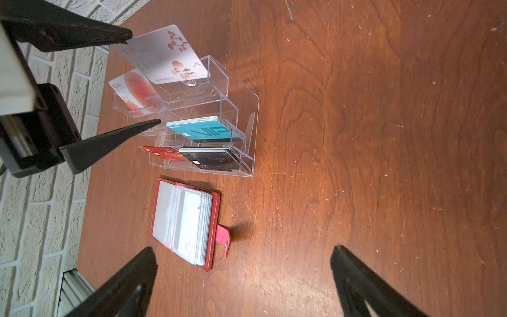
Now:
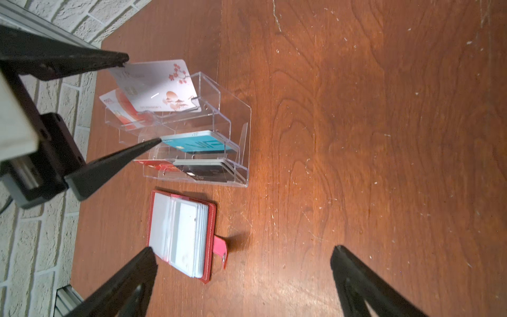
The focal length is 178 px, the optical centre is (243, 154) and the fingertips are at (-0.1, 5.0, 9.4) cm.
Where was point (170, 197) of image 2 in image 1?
[175, 185]
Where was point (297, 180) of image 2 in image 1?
[303, 171]
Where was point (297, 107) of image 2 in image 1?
[306, 97]
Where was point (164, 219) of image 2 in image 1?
[168, 207]
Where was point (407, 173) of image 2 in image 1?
[420, 166]
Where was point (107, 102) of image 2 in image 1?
[116, 88]
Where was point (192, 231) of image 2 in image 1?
[195, 219]
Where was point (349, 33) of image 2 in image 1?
[364, 20]
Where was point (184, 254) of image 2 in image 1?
[187, 242]
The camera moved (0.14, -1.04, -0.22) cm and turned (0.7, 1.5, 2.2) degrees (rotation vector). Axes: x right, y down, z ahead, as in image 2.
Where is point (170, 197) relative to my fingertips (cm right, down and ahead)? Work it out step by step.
In image 1: (175, 185)
Lens distortion: small
With the camera's turn undone = (175, 185) rotated by (-0.7, -1.5, -2.2) degrees = (171, 190)
Disparity in y = 190 - 197 = -7 px, too small to triangulate
Depth ≈ 30.0 cm
Right of the camera ≈ -12.2 cm
Down from the camera ≈ 6.7 cm
From the fingertips = (right, down, depth) - fingertips = (-12.2, 6.7, 30.0) - (-0.1, 5.0, 9.4) = (-12.1, 1.7, 20.6) cm
Would the fingertips close on that exact spot? no
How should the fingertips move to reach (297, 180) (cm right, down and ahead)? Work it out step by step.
In image 1: (303, 171)
Lens distortion: small
With the camera's turn undone = (303, 171) rotated by (-0.7, -1.5, -2.2) degrees = (299, 171)
Disparity in y = 171 - 180 = -9 px, too small to triangulate
Depth ≈ 20.7 cm
Right of the camera ≈ 6.3 cm
Down from the camera ≈ 2.8 cm
From the fingertips = (right, down, depth) - fingertips = (6.3, 2.8, 20.7) - (-0.1, 5.0, 9.4) = (6.4, -2.2, 11.3) cm
Would the fingertips close on that exact spot? no
